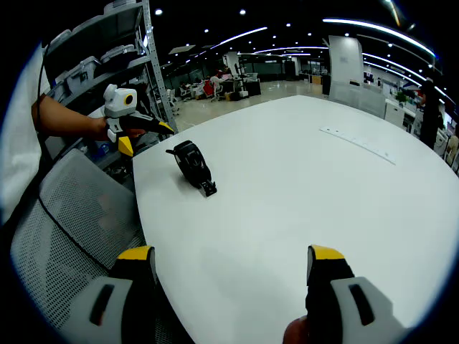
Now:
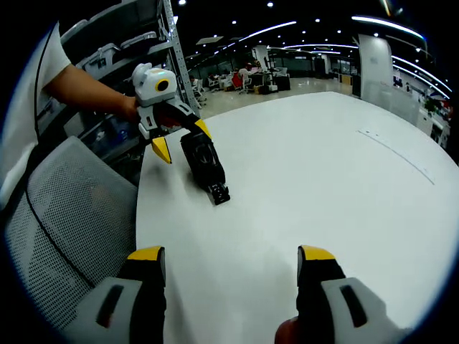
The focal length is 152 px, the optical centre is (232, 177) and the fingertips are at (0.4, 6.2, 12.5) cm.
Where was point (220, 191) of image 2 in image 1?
[208, 186]
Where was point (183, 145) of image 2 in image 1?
[175, 153]
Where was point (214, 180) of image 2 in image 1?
[203, 178]
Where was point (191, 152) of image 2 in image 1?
[184, 157]
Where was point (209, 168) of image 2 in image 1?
[198, 169]
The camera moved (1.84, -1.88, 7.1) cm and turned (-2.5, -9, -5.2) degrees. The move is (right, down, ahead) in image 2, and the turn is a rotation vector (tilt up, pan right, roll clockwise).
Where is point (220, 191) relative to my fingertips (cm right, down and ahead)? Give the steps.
Match in image 1: (208, 186)
Lens distortion: too large to triangulate
Estimated depth ≈ 22.3 cm
Right of the camera = (x − centre x) × depth ÷ focal length = (220 − 232) × 22.3 ÷ 152 = -1.8 cm
Down from the camera = (y − centre y) × depth ÷ focal length = (191 − 177) × 22.3 ÷ 152 = 2.1 cm
Offset = (right, down, depth) − fingertips = (-1.8, 2.1, 22.3) − (0.4, 6.2, 12.5) = (-2.2, -4.1, 9.8) cm
Between the fingers? no
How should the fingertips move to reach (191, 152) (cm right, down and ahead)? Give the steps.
Match in image 1: (184, 157)
Lens distortion: small
Corrected for the turn = (184, 157) rotated by (2.5, 9, 5.2) degrees = (211, 148)
Shift in x = 211 − 191 = 20 px
Pixels from centre = 211 − 232 = -21 px
Depth = (focal length × move right − pixels from centre × move ahead) ÷ shift = (152 × 1.84 − (-21) × 7.1) ÷ 20 = (279.68 − (-149.1)) ÷ 20 = 428.78 ÷ 20 = 21.4 cm
Right of the camera ≈ -5.9 cm
Down from the camera ≈ -3.6 cm
Offset = (right, down, depth) − fingertips = (-5.9, -3.6, 21.4) − (0.4, 6.2, 12.5) = (-6.3, -9.8, 8.9) cm
Between the fingers? no
